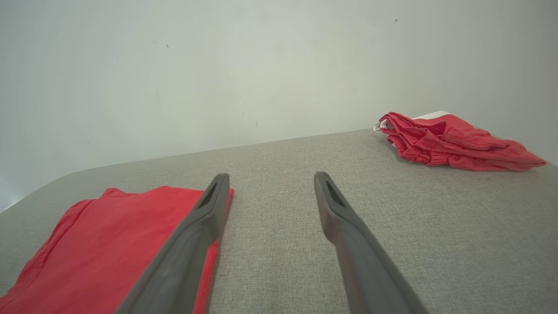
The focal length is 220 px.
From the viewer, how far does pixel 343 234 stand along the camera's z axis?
0.077 meters

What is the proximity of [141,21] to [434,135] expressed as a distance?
698 millimetres

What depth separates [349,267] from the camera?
6.9cm

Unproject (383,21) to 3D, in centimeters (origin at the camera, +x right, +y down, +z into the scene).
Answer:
(25.2, -36.1, 49.5)

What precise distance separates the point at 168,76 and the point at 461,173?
0.688 m

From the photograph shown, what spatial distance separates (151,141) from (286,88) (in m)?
0.464

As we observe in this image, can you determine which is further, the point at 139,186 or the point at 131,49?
the point at 131,49

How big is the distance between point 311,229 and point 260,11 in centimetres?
53.0

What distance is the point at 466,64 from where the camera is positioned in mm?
520

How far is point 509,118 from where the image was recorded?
56.7 cm

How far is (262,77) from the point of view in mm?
576

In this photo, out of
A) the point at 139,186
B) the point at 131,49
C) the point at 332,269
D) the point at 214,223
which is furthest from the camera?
the point at 131,49

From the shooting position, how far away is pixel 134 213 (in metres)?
0.249

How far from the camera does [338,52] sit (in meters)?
0.534

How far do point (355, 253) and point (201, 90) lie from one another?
0.643 m

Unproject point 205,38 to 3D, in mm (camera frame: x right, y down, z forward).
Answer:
(-183, -346, 542)

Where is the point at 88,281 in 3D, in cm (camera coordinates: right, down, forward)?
(-17.6, 10.0, 19.2)

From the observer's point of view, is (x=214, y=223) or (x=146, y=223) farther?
(x=146, y=223)

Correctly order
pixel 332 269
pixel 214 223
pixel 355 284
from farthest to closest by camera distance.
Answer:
pixel 332 269 → pixel 214 223 → pixel 355 284

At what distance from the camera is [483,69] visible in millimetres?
520

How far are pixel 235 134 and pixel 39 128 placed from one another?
0.689 meters

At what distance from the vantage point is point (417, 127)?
0.304 m
